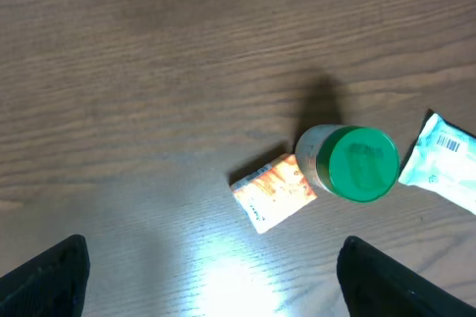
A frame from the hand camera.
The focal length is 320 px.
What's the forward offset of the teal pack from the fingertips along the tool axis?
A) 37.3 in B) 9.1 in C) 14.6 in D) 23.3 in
B
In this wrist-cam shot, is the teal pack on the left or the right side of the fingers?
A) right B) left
A
